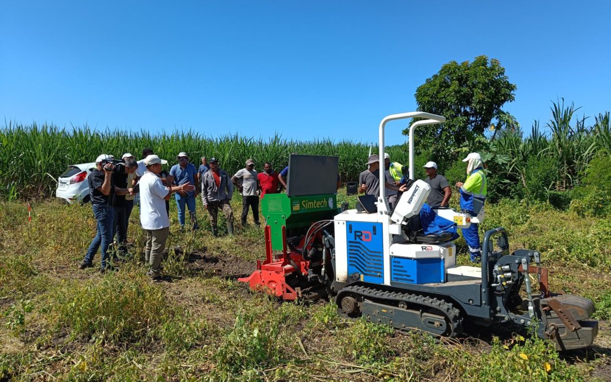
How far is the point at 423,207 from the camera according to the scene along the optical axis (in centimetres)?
454

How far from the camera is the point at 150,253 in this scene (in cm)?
598

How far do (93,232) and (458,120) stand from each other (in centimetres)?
1411

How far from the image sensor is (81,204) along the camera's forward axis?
9.92 meters

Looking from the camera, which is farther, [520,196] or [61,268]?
[520,196]

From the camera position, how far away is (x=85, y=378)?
3309 millimetres

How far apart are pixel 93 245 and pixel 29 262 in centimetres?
99

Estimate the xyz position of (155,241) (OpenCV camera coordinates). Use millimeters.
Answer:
(-2268, 769, 5945)

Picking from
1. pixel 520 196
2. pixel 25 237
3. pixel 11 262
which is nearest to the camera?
pixel 11 262

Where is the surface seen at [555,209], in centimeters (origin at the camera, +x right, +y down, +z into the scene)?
(751, 54, 1184)

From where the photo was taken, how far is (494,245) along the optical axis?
27.0ft

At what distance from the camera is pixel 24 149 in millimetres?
12234

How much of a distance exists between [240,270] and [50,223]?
13.5 ft

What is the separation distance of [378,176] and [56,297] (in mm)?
4968

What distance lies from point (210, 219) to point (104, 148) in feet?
23.4

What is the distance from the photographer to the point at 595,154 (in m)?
11.7

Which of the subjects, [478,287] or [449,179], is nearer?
[478,287]

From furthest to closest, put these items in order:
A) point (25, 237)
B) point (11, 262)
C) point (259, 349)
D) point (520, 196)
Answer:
point (520, 196) → point (25, 237) → point (11, 262) → point (259, 349)

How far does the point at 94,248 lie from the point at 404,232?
4928 mm

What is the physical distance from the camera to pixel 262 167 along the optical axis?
59.8 feet

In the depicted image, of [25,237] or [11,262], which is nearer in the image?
[11,262]

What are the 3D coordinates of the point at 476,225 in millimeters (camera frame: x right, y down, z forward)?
(2799, 566, 6461)

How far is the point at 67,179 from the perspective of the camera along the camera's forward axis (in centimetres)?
1102
